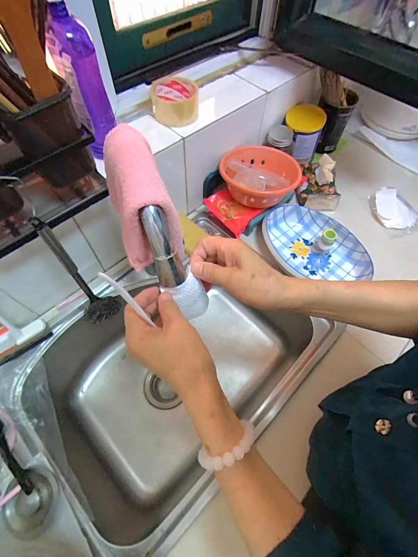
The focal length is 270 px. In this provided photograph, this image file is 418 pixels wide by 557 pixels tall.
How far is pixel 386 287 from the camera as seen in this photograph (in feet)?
1.027

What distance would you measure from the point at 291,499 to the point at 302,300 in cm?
18.5

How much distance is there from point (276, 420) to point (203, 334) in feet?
1.028

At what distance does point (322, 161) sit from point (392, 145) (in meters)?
0.350

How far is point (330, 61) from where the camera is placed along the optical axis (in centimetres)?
57.0

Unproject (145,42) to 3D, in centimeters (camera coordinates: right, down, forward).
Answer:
(-12.6, -46.5, 53.1)

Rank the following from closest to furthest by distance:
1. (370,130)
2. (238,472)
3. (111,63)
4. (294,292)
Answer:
(238,472) < (294,292) < (111,63) < (370,130)

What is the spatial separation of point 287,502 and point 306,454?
0.814ft

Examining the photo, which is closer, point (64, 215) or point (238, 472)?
point (238, 472)

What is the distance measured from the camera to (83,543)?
0.374 meters

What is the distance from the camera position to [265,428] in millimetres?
462

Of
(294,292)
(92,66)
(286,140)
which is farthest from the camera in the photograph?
(286,140)

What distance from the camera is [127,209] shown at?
26.2 centimetres

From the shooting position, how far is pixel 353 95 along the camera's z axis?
70.3 centimetres

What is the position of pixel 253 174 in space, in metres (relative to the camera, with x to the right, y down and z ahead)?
(0.094, -0.222, 0.574)

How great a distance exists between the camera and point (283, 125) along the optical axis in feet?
2.241

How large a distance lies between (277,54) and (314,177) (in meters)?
0.302

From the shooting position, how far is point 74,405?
61.7cm

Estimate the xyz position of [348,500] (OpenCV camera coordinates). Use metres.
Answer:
(0.136, 0.216, 0.262)

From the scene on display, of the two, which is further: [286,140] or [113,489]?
[286,140]

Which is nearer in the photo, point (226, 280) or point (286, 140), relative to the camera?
point (226, 280)

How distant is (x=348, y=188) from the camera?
737 mm
